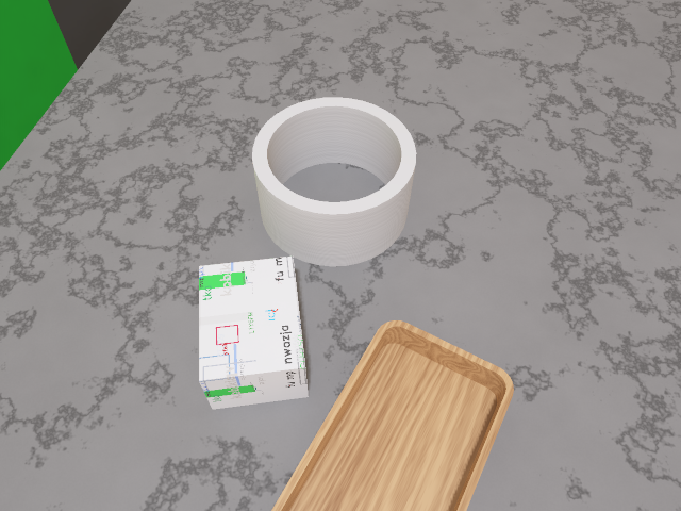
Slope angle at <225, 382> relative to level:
89°
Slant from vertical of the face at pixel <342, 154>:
0°
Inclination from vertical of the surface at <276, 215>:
0°
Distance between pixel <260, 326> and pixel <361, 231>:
80 mm
